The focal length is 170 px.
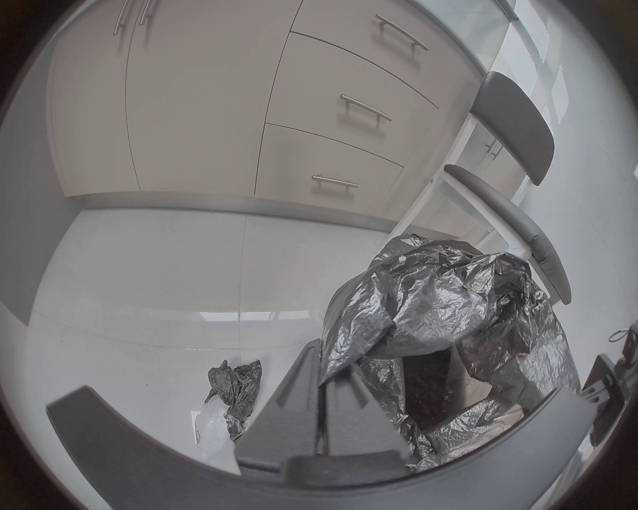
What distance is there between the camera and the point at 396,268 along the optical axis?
0.07m

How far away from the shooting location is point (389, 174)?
0.52m

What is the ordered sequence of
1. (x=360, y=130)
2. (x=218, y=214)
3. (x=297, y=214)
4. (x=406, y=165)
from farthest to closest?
(x=297, y=214) → (x=218, y=214) → (x=406, y=165) → (x=360, y=130)

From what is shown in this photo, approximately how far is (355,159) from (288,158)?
0.644 feet

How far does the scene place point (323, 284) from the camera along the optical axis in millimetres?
517

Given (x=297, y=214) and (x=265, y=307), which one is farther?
(x=297, y=214)

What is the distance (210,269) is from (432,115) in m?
0.79

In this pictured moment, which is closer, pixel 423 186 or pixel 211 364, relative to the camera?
pixel 211 364

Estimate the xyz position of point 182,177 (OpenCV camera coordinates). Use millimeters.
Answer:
(-384, -222, 380)

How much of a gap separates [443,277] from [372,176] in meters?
0.54

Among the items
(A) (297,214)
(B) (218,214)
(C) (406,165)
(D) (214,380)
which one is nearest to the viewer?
(D) (214,380)

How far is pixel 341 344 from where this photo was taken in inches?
2.16

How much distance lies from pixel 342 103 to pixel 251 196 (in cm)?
36.4

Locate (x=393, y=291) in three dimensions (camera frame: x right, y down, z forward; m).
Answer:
(0.030, 0.014, 0.065)

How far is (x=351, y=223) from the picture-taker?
2.484 feet

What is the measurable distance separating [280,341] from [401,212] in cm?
65.8

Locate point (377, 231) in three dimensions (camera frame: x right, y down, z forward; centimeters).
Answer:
(29.3, -12.0, 82.3)

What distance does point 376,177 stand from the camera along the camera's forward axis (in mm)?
522

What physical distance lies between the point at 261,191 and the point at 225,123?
8.49 inches

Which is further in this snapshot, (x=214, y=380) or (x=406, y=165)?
(x=406, y=165)

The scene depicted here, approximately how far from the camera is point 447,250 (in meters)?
0.08

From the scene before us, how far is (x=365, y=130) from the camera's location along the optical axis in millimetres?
394

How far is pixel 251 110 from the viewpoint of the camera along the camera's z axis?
1.007 feet
